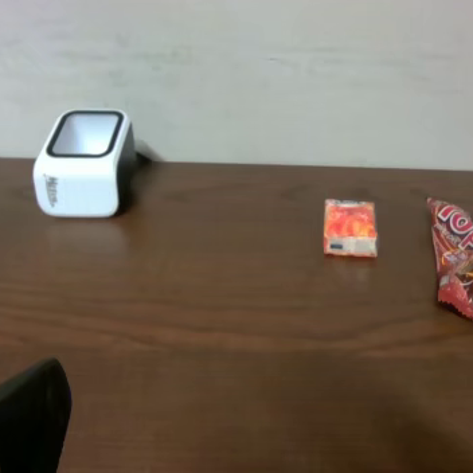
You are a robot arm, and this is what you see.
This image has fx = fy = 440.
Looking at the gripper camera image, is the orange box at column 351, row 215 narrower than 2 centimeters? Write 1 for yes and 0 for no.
0
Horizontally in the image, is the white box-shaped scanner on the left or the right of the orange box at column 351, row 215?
left
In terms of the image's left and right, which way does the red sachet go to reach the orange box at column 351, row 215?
left
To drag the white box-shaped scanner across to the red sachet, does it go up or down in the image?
down
